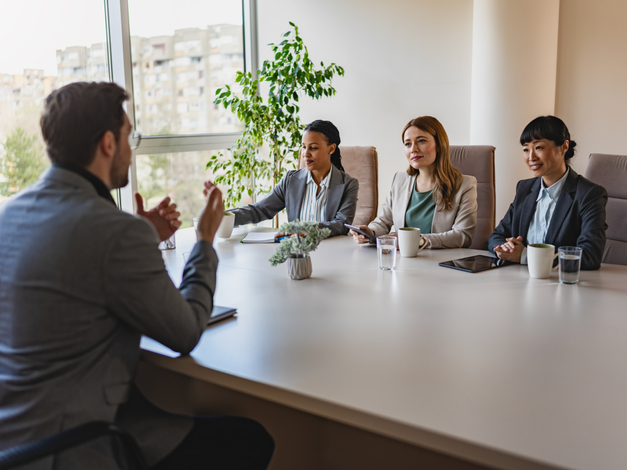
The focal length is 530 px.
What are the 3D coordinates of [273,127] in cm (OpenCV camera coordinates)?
(-32, -87, 423)

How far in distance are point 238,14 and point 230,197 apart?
1743mm

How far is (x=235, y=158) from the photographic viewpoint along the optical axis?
14.5 ft

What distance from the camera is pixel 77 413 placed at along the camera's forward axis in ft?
3.05

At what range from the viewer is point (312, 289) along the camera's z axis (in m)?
1.60

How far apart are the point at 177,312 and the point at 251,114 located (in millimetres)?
3224

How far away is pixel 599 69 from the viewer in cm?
341

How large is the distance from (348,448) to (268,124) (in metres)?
3.16

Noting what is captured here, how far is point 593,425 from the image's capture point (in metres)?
0.83

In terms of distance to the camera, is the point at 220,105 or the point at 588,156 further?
the point at 220,105

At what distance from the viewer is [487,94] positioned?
11.4ft

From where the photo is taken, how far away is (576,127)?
3.54 meters

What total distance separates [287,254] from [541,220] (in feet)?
3.46

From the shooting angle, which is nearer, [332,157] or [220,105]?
[332,157]

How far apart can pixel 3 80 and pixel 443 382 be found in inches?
124

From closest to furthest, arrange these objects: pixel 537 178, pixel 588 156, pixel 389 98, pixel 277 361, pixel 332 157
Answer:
pixel 277 361, pixel 537 178, pixel 332 157, pixel 588 156, pixel 389 98

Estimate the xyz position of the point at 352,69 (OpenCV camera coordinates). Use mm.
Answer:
(327, -1377, 4359)

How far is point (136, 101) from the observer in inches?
151

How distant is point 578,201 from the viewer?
1.92 metres

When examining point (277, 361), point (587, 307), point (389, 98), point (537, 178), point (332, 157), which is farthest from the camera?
point (389, 98)

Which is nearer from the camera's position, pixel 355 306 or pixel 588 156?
pixel 355 306

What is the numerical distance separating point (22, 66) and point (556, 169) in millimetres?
2993

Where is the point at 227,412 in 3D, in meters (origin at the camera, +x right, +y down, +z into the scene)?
(-0.20, 0.42, 1.24)
